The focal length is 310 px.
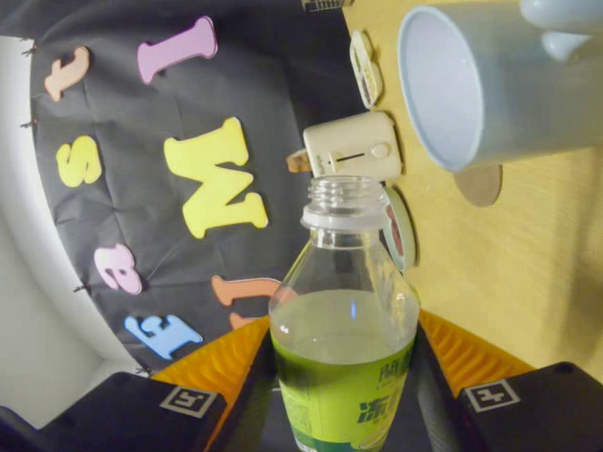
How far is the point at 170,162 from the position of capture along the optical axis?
33.66 inches

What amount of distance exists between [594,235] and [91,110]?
1.252 meters

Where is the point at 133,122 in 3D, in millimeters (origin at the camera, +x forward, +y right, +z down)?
(824, -553, -349)

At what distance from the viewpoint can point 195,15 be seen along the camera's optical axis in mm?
655

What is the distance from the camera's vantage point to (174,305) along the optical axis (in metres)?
1.068

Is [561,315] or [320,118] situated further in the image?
[320,118]

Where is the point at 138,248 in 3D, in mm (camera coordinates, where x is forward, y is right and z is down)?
(1001, -594, 112)

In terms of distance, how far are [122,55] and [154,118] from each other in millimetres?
310

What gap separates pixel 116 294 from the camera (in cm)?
111.8

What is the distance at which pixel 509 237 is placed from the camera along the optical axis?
8.26 inches

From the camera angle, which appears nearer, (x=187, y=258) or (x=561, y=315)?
(x=561, y=315)

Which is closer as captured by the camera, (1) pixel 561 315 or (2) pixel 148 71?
(1) pixel 561 315

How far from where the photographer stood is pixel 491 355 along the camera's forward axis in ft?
0.283

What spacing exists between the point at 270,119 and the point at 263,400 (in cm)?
76.8

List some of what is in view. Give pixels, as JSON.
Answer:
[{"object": "pale blue ceramic cup", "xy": [517, 87]}, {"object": "uncapped clear plastic juice bottle", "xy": [343, 345]}]

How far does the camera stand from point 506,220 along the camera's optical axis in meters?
0.211

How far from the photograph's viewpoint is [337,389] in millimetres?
102

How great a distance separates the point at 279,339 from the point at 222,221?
0.824 meters
